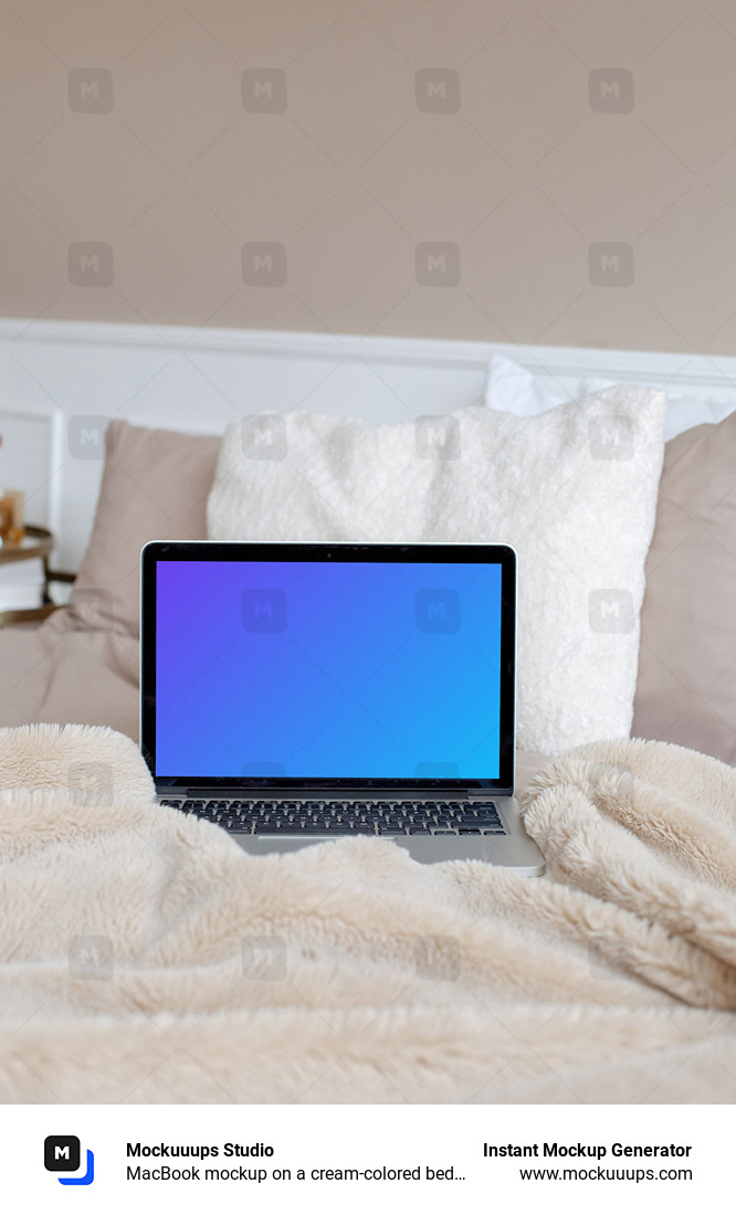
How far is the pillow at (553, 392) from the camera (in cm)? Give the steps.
Endpoints: (485, 383), (735, 411)
Actual size: about 38.4 cm
Size in the image = sqrt((735 - 485)^2 + (411 - 383)^2) = 252 px
Focal length: about 1040 px
Distance from the camera = focal length * actual size / size in the image = 1040 * 38.4 / 252 = 158.5 cm
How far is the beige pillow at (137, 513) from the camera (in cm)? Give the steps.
Endpoints: (168, 431), (123, 634)
Actual size: about 27.7 cm
Size in the image = sqrt((168 - 123)^2 + (634 - 431)^2) = 208 px
Distance from the camera = focal length * actual size / size in the image = 1040 * 27.7 / 208 = 138.5 cm
